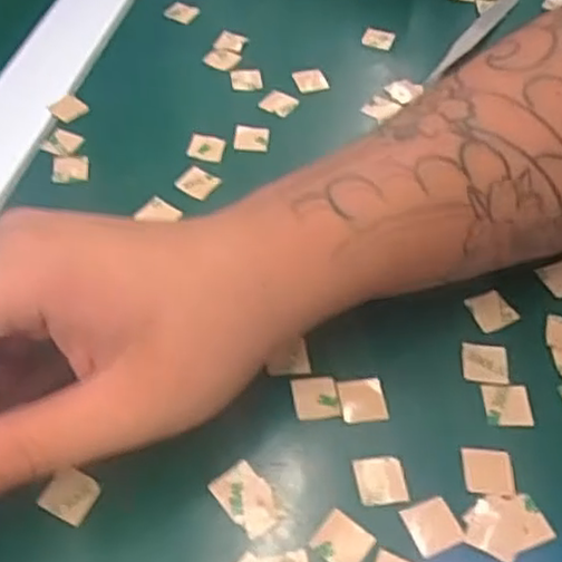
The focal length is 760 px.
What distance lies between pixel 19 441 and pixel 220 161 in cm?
17.6

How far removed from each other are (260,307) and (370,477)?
7.0cm

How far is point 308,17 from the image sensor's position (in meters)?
0.42

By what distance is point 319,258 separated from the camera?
24.1 centimetres

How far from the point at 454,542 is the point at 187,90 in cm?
24.7

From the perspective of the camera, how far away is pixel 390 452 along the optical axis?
26.0 cm

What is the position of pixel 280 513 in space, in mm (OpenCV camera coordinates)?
(0, 73, 243)

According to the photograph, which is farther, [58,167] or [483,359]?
[58,167]

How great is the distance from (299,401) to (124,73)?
0.21 metres

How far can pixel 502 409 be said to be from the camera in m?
0.27

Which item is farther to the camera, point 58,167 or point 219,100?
point 219,100

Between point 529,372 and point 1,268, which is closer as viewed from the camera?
point 1,268

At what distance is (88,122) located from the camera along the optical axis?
0.36 m

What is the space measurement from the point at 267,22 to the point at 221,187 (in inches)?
5.02

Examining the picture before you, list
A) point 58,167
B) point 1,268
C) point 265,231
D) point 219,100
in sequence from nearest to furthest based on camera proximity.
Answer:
point 1,268 → point 265,231 → point 58,167 → point 219,100

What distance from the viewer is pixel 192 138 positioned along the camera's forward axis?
1.154ft

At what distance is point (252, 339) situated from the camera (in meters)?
0.23

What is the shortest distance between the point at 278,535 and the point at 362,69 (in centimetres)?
24.9

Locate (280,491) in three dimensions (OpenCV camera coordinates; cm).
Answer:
(0.0, 6.7, 24.8)

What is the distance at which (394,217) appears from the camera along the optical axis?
0.25m

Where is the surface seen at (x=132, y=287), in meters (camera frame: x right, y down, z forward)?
(-0.041, 0.002, 0.207)

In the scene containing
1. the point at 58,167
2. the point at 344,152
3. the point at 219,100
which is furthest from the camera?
the point at 219,100

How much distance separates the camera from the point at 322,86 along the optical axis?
0.38 m
